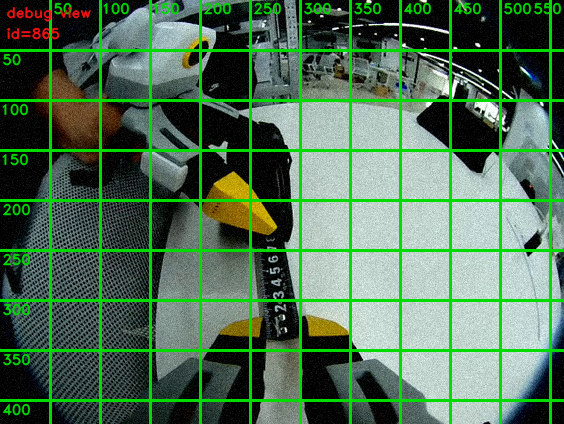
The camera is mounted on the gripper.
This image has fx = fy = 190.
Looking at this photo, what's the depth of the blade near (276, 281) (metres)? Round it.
0.12
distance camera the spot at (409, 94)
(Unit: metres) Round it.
2.91
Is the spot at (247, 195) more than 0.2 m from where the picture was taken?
No
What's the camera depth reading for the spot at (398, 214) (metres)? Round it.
0.18
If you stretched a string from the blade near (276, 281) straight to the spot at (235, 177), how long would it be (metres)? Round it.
0.07
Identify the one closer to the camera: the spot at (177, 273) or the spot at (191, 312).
spot at (191, 312)
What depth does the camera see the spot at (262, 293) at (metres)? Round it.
0.11
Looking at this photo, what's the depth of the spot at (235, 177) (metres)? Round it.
0.12
